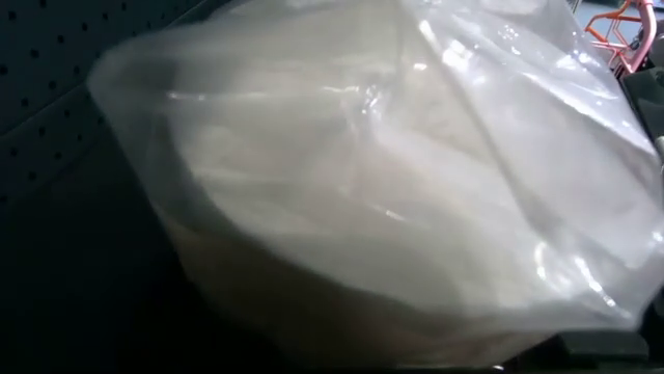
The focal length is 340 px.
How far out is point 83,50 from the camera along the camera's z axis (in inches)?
11.65

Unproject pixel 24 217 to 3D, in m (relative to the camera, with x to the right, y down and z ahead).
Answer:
(-0.226, 0.019, 0.253)

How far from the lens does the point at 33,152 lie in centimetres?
26.9

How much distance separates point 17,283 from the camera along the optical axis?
0.222 m

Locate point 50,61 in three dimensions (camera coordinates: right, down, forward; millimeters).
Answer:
(-222, -101, 272)

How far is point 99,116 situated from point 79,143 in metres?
0.032

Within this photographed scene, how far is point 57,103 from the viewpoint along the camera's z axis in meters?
0.281

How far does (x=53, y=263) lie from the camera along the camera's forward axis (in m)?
0.233

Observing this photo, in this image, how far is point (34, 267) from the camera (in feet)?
0.754

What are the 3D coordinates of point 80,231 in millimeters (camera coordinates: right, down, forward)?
(-184, 29, 251)

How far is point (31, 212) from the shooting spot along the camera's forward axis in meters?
0.257

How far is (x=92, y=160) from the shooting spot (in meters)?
0.296

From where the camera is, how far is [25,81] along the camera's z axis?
25.8cm
